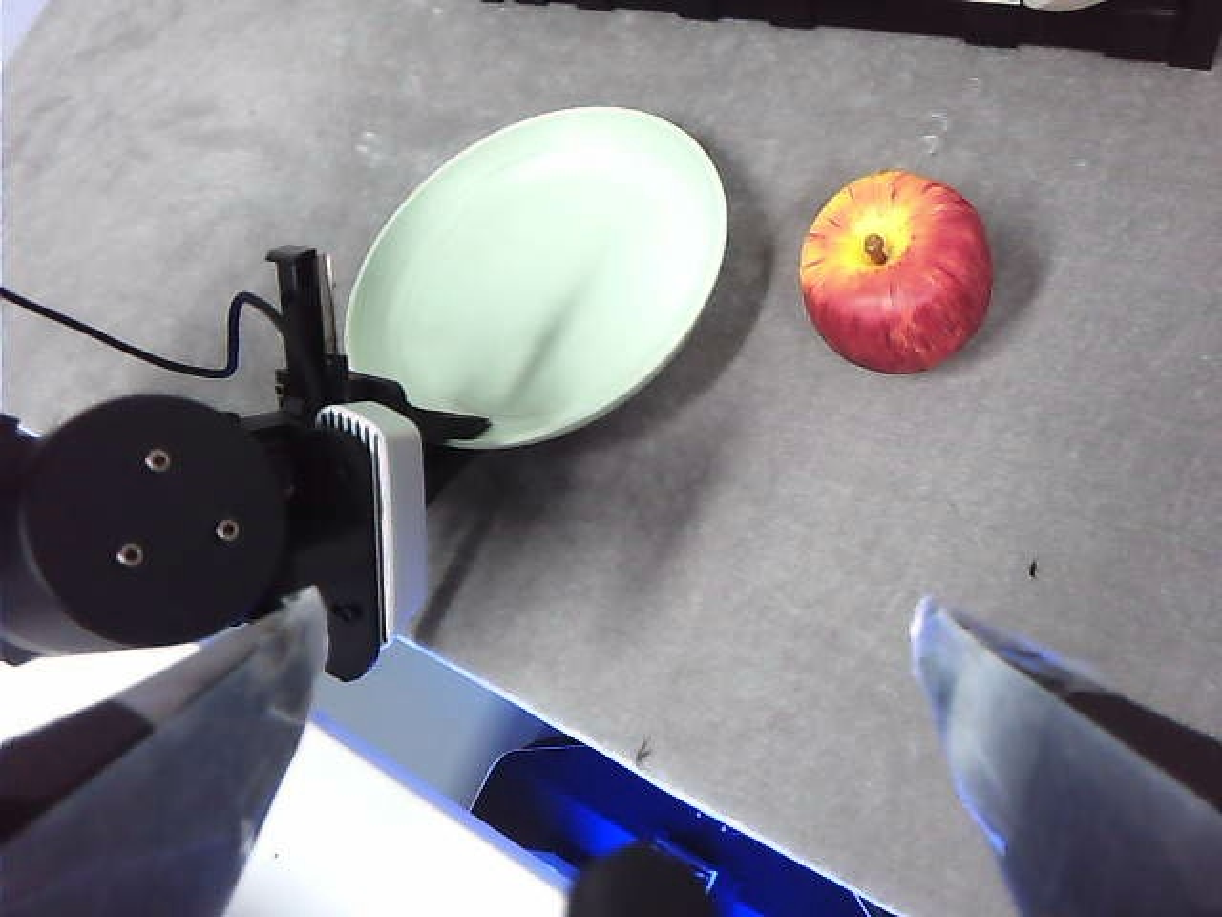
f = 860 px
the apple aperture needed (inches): 2.7
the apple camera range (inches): 12.1
